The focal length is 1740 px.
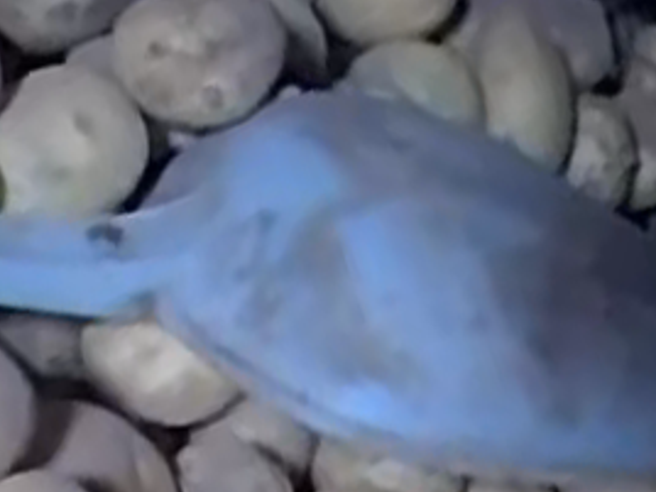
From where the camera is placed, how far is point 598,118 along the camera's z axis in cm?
67.7

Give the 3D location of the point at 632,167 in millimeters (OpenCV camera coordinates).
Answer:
(121, -31, 690)

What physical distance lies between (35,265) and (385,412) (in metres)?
0.098

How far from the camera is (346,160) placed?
18.81 inches

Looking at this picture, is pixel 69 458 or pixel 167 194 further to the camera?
pixel 167 194

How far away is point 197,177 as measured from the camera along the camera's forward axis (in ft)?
1.654

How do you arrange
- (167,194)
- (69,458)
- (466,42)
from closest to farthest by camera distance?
(69,458), (167,194), (466,42)

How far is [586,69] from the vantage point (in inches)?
27.43

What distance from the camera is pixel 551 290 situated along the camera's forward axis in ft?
1.530

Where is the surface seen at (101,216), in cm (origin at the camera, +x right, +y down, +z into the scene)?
(-6.2, -0.8, 47.8)

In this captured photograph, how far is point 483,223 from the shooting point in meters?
0.465

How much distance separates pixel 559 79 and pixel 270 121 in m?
0.202

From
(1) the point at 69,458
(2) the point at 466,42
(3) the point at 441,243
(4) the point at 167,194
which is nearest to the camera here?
(1) the point at 69,458

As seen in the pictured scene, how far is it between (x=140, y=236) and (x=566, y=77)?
0.249 meters

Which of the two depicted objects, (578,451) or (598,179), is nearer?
(578,451)

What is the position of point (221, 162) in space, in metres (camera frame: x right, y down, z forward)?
(-0.030, -0.024, 0.497)

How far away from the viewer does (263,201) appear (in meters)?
0.474

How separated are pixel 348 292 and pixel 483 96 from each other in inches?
8.20

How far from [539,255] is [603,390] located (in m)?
0.040

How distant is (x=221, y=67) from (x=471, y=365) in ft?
0.363

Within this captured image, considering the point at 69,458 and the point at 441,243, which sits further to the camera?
the point at 441,243

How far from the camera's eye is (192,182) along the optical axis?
0.502 m

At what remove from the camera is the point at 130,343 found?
1.519 ft
